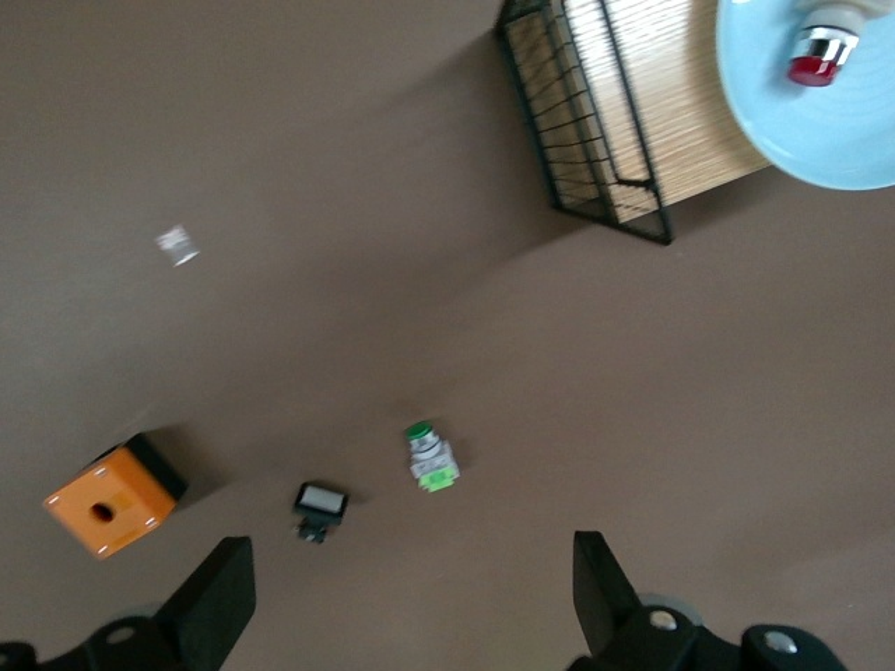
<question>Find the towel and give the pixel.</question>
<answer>I can't find the towel in this picture.</answer>
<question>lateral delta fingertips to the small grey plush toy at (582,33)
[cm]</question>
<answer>I don't see a small grey plush toy.</answer>
